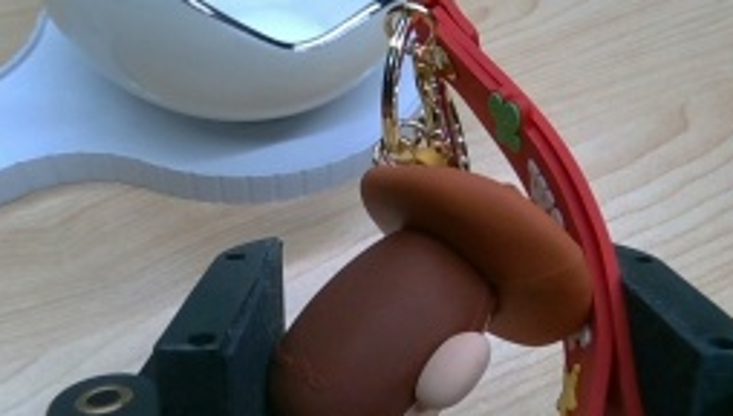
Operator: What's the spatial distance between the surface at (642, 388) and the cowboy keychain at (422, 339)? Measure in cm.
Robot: 2.9
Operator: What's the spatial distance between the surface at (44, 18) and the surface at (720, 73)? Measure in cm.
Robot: 31.5
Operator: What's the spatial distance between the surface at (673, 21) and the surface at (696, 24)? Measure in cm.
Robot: 1.3
